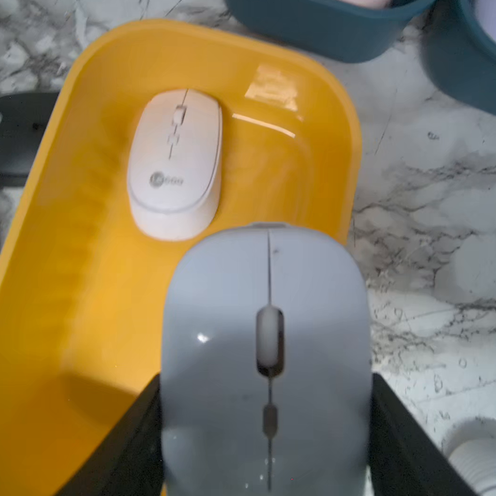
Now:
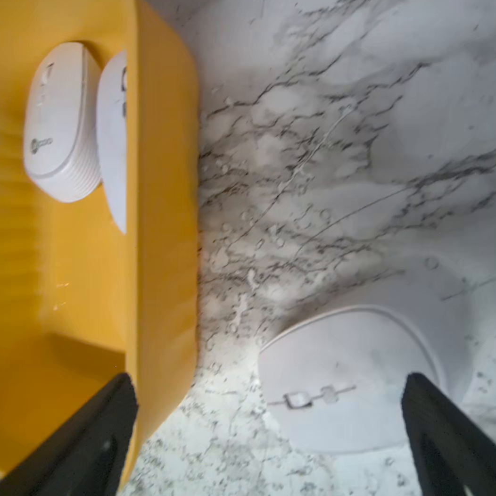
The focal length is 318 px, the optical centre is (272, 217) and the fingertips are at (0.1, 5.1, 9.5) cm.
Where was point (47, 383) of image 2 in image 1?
[55, 428]
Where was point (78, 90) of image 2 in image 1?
[214, 145]
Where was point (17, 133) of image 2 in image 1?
[117, 155]
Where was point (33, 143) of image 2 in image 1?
[156, 176]
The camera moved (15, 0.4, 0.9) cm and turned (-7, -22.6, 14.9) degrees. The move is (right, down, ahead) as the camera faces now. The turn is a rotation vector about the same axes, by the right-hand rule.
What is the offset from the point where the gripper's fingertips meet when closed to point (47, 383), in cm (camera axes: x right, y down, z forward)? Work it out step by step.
Match in image 1: (55, 428)
Lens distortion: small
Without the rotation = (55, 428) rotated by (7, 22.6, -14.9) degrees = (256, 378)
Parallax in x = 256 - 47 = 209 px
Pixels from centre = 256 - 272 = -16 px
Depth = (focal length * move right - pixels from centre * move ahead) / parallax = (318 * 15 - (-16) * 0.9) / 209 = (4770 - (-14.4)) / 209 = 4784.4 / 209 = 22.9 cm
Right of the camera ~ -16.2 cm
Down from the camera ~ 11.2 cm
Offset = (right, down, depth) - fingertips = (-16.2, 11.2, 22.9) - (0.1, 5.1, 9.5) = (-16.3, 6.1, 13.4) cm
Would the fingertips close on that exact spot? no
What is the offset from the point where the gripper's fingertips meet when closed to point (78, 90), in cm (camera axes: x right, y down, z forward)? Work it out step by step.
Match in image 1: (214, 145)
Lens distortion: small
Without the rotation = (214, 145) rotated by (7, 22.6, -14.9) degrees = (317, 105)
Parallax in x = 317 - 78 = 239 px
Pixels from centre = 317 - 272 = 45 px
Depth = (focal length * move right - pixels from centre * move ahead) / parallax = (318 * 15 - 45 * 0.9) / 239 = (4770 - 40.5) / 239 = 4729.5 / 239 = 19.8 cm
Right of the camera ~ -12.1 cm
Down from the camera ~ -7.4 cm
Offset = (right, down, depth) - fingertips = (-12.1, -7.4, 19.8) - (0.1, 5.1, 9.5) = (-12.2, -12.5, 10.3) cm
Would the fingertips close on that exact spot? no
